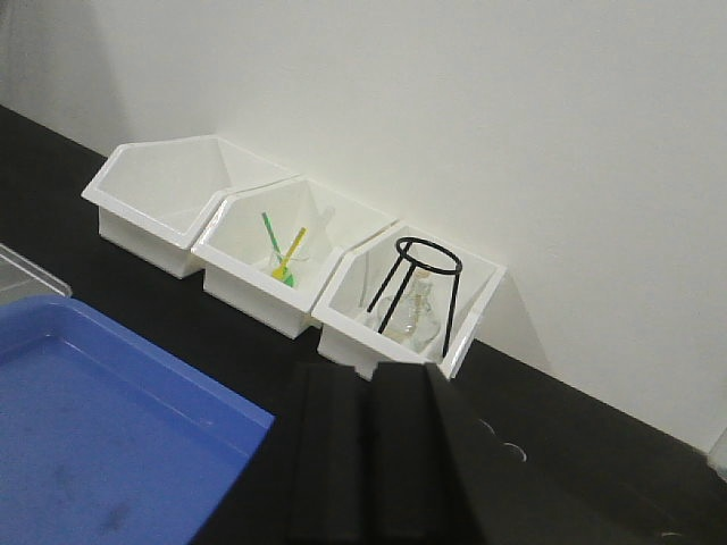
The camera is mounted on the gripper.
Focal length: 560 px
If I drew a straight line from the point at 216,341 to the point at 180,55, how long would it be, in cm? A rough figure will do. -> It's about 47 cm.
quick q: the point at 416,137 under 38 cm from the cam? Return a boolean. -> false
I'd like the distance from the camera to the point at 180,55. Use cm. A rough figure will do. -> I'd estimate 83 cm.
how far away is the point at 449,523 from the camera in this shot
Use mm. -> The camera is 76 mm from the point at 449,523.
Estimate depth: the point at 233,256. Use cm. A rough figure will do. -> It's 67 cm away.
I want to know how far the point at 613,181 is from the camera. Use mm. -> Maybe 657 mm.
